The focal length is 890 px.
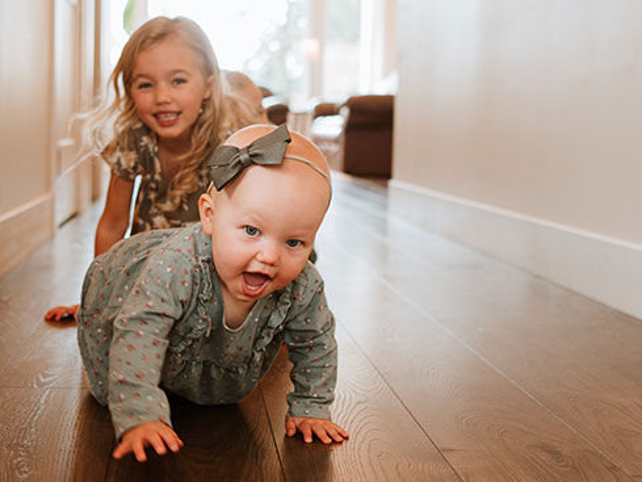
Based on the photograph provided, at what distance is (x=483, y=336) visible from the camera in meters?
1.87

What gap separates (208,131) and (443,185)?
205 cm

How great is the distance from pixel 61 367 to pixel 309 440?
1.75 feet

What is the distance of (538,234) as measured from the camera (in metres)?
2.70

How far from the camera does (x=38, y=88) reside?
290 cm

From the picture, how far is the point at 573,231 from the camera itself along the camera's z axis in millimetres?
2472

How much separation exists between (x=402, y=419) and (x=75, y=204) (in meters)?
2.86

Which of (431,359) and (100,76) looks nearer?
(431,359)

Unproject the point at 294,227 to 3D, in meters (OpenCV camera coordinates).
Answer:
(-0.03, -0.02, 1.06)

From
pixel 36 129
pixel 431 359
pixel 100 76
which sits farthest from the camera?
pixel 100 76

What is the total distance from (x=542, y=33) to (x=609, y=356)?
52.7 inches

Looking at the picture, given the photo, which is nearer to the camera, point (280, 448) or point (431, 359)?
point (280, 448)

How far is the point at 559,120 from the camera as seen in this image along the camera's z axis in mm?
2603

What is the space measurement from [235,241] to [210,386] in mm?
307

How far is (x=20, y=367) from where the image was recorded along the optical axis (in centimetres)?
149

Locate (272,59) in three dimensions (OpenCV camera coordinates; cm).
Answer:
(-59, -221, 1083)

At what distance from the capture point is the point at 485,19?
3.28m

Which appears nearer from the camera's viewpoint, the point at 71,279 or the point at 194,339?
the point at 194,339

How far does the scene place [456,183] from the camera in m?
3.58

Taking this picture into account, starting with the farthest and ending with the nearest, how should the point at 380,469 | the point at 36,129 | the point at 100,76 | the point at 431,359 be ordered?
the point at 100,76 > the point at 36,129 > the point at 431,359 > the point at 380,469

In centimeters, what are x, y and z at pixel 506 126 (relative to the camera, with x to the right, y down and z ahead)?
(63, -39, 304)

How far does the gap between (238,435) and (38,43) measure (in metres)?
2.08

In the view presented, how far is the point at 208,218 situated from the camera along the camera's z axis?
45.1 inches
